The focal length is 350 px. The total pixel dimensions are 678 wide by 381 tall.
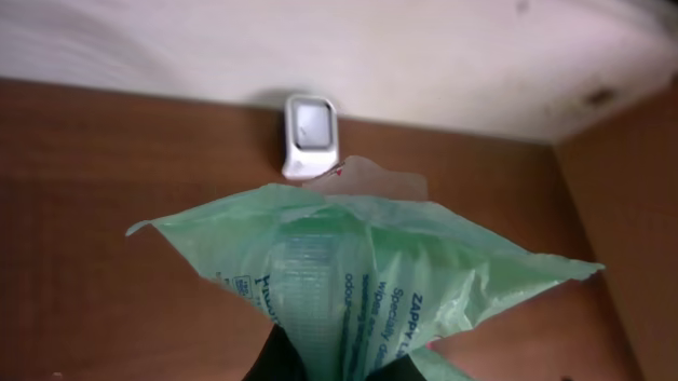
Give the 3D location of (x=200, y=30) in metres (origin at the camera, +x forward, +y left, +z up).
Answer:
(0.452, 0.180, 0.208)

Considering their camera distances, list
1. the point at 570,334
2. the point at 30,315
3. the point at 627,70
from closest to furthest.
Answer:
the point at 30,315
the point at 627,70
the point at 570,334

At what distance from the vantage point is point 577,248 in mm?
957

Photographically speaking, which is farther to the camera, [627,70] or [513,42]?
[627,70]

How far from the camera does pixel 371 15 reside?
466mm

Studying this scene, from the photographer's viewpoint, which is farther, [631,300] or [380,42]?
[631,300]

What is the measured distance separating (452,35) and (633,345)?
36.19 inches

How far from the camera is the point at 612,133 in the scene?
0.953m

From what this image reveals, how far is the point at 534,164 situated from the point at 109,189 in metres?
1.065

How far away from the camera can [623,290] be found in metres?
0.912

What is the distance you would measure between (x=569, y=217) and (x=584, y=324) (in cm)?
30.3

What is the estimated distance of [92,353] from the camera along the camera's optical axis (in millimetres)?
428

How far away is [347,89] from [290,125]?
118 millimetres

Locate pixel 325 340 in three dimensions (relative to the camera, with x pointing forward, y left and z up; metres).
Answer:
(0.061, 0.002, -0.026)

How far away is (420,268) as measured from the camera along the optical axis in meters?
0.065

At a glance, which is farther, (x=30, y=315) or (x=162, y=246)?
(x=162, y=246)

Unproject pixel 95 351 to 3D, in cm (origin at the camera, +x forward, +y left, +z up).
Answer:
(43.0, 30.3, -20.0)

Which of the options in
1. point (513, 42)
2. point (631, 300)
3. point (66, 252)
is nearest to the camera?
point (66, 252)

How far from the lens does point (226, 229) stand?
7.1cm

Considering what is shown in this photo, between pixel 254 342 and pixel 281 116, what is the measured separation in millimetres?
418

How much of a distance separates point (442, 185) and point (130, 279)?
25.40 inches

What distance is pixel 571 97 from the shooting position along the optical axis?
2.480ft

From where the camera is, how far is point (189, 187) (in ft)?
1.852
